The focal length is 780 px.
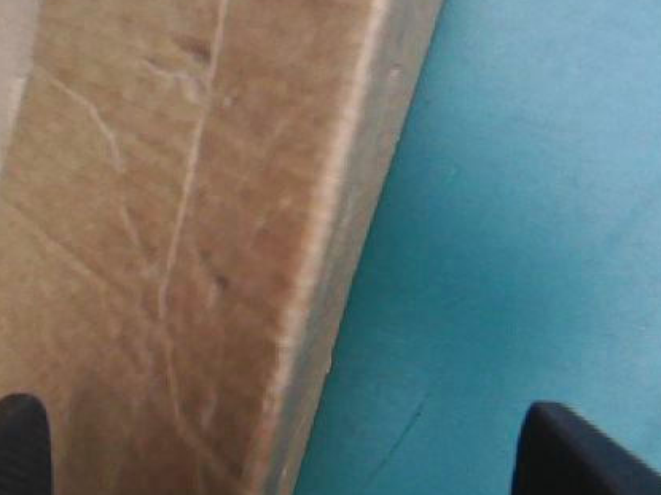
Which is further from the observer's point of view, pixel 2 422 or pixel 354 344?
pixel 354 344

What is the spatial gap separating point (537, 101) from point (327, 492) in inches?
4.64

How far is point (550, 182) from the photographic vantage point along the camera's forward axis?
7.95 inches

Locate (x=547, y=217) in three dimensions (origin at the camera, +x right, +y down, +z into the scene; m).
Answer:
(0.054, -0.008, 0.203)

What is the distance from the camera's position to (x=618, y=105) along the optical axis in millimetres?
198

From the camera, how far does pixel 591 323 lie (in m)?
0.204

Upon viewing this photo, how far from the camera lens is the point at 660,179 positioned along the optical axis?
198mm

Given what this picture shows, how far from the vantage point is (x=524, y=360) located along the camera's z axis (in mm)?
207

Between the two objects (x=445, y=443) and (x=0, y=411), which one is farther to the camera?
(x=445, y=443)

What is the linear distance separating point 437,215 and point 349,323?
1.46 inches

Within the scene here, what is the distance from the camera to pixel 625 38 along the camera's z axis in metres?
0.196

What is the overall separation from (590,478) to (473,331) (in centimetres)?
11.0

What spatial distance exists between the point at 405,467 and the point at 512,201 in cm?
7.6

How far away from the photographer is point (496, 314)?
8.15 inches

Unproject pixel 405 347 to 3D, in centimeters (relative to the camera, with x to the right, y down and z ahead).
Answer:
(2.0, 2.7, 21.1)

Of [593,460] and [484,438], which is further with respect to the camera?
[484,438]

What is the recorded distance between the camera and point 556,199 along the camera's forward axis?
0.663 feet

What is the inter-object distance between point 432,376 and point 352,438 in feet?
0.092

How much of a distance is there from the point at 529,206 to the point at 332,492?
0.308ft

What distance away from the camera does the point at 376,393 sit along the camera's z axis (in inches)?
8.41

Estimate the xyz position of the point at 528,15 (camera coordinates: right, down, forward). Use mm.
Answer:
(48, -57, 199)
